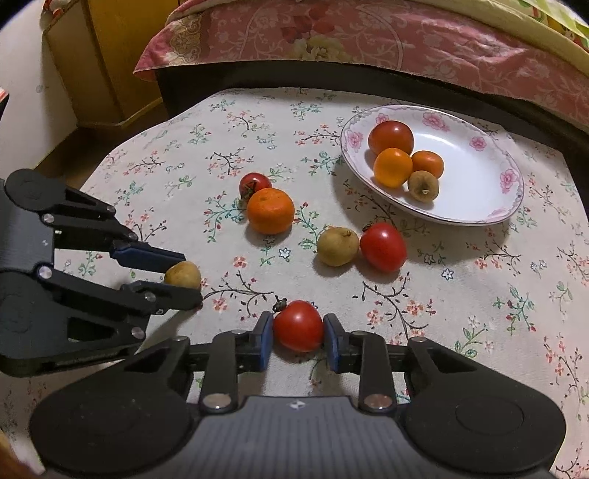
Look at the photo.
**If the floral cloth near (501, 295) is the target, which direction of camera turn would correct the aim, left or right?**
right

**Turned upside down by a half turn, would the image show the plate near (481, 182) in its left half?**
yes

